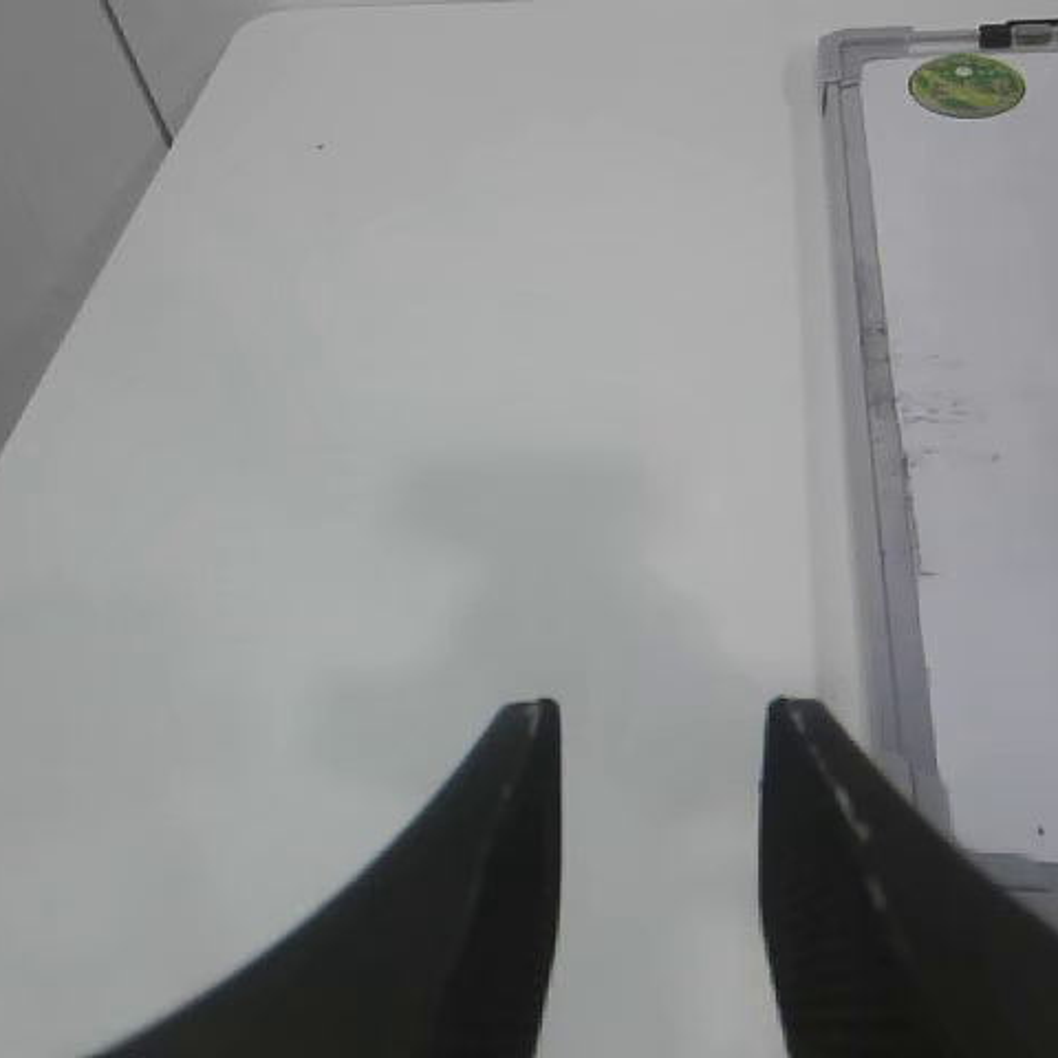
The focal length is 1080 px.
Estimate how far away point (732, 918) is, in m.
0.30
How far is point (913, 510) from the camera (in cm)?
38.5
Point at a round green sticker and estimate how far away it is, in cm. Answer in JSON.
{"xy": [959, 87], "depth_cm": 54.1}
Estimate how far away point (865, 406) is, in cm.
41.8
